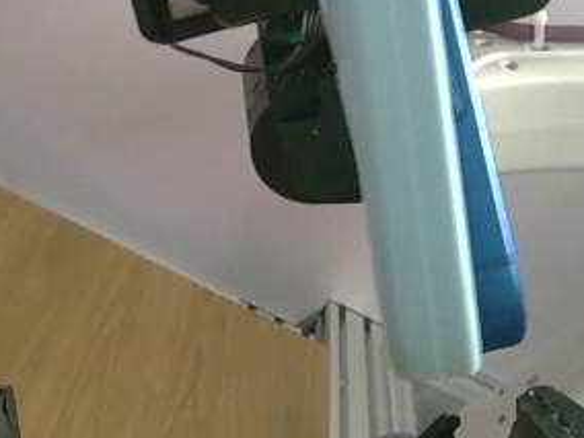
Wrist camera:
- What is the distance between the camera and the surface at x=46, y=177 in inches?
- around 30.2 inches
- Which is the far one, the surface at x=490, y=317 or the surface at x=216, y=208?
- the surface at x=216, y=208
- Estimate the real-world distance between the surface at x=68, y=268 and the surface at x=216, y=208. Answer in inches.
- around 6.6 inches
- How far does the camera sit from the surface at x=299, y=175 in inches?
- around 12.4 inches
